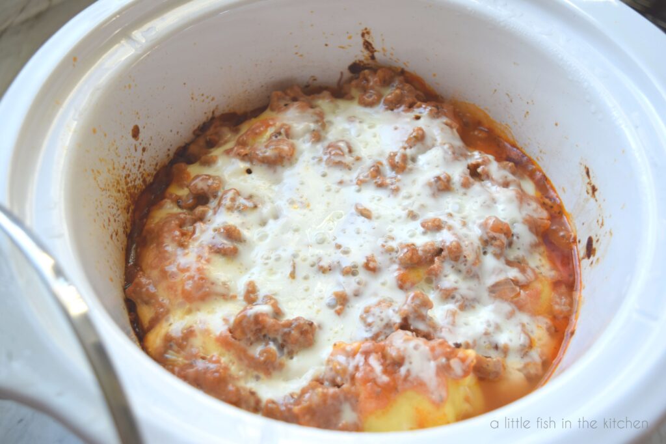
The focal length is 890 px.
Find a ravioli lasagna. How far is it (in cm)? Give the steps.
Position in the image: (356, 261)
Edge pixels: (129, 251), (575, 271)
Apparent size = sqrt((575 - 129)**2 + (271 - 251)**2) = 446 px
Physical size ~ 20.5 cm
Depth = focal length * physical size / apparent size = 890 * 20.5 / 446 = 40.9 cm
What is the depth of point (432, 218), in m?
0.420
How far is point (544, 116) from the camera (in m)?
0.457
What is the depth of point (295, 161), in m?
0.450
